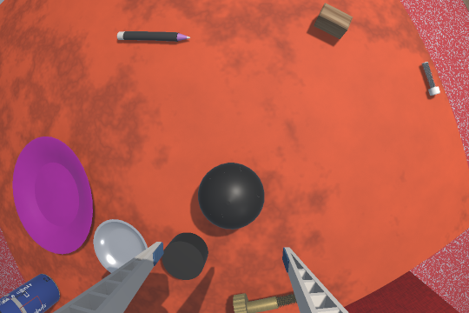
the block left-right relation to gripper: Right.
lateral correction for the cap: Left: 0.052 metres.
tool-frame planar end effector move to the bolt seen at x=431, y=80: Right: 0.252 metres / up: 0.141 metres.
the bowl seen at x=117, y=243 offset from gripper (L/R): Left: 0.150 metres.
planar gripper move to the ball: Right: 0.001 metres / up: 0.012 metres.
